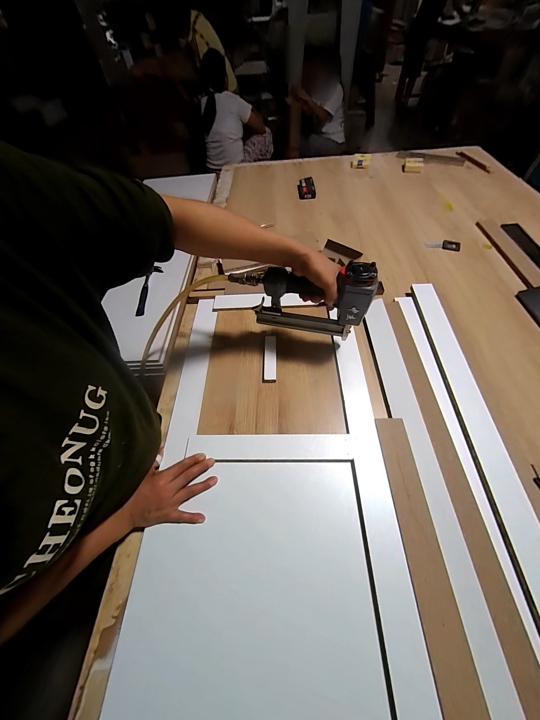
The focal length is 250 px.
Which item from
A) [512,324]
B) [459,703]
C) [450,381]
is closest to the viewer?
[459,703]

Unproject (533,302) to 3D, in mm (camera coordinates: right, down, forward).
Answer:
(661, -143, 625)

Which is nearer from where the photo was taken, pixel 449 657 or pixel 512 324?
pixel 449 657

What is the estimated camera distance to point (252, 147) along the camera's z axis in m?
2.158

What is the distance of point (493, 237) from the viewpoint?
78.7 cm

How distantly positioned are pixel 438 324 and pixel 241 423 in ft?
1.659

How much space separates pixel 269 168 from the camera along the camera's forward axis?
1187 millimetres

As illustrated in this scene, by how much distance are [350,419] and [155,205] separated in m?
0.451

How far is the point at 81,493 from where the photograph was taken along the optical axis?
0.229 m

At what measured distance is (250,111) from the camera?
196.4cm

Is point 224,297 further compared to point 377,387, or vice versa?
point 224,297

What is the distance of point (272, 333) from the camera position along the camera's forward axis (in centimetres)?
61.2

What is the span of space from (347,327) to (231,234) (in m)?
0.284

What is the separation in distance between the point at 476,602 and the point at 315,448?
0.271m

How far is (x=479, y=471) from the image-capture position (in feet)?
1.372

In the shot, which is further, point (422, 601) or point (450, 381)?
point (450, 381)

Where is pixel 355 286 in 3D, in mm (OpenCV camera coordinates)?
(141, -121, 413)

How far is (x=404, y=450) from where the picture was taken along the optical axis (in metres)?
0.434

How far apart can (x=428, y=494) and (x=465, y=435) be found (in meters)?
0.138

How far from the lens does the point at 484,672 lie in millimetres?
291

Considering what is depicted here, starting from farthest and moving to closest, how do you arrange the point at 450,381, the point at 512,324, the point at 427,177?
the point at 427,177 > the point at 512,324 > the point at 450,381

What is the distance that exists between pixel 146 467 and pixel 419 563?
436 millimetres

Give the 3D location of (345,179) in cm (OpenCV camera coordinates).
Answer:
(33.2, -79.6, 110.1)
